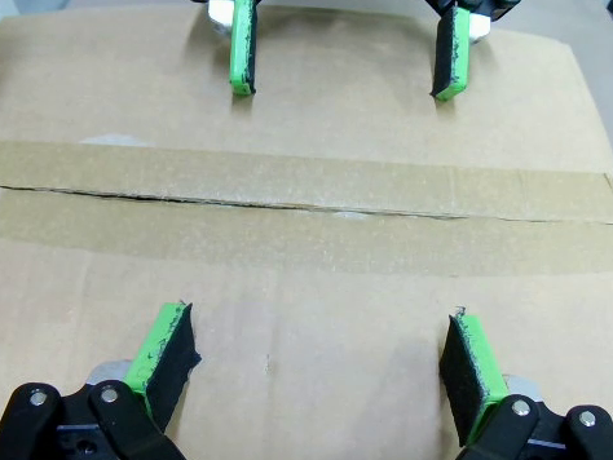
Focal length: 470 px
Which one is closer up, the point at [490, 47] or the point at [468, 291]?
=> The point at [468, 291].
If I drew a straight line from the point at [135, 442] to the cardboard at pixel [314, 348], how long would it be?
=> 8.7 centimeters.
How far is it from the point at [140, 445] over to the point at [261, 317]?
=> 8.6 centimeters.
